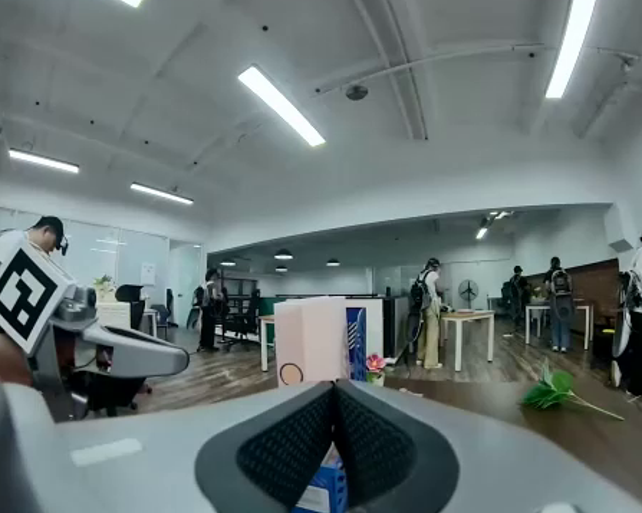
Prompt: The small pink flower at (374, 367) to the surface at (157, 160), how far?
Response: 17.5 ft

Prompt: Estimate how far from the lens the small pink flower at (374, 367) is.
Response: 1.9 ft

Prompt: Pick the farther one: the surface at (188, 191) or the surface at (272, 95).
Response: The surface at (188, 191)

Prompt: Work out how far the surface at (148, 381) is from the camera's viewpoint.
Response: 6.7 ft

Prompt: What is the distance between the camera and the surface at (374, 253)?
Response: 17.8 ft

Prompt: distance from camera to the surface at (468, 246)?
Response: 15.6 ft

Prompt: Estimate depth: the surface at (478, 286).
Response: 14.9 ft

